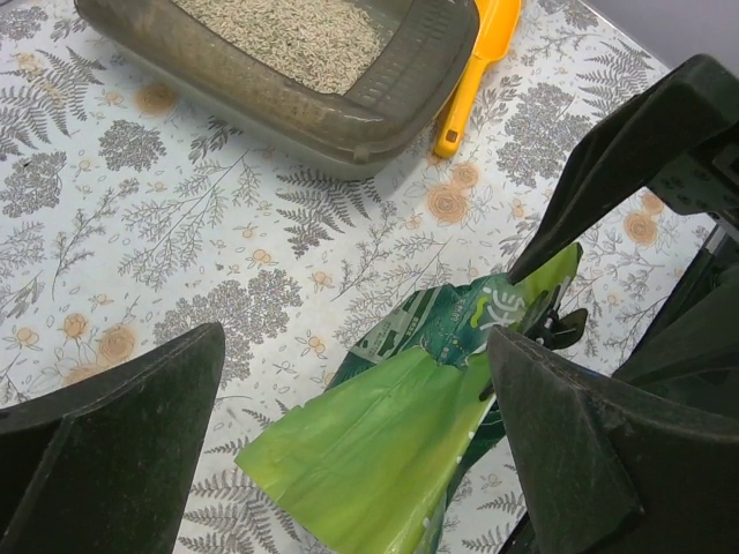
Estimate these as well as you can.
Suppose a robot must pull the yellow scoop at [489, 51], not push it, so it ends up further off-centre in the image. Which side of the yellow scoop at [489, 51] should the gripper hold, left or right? right
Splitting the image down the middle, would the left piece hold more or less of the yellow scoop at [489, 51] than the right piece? less
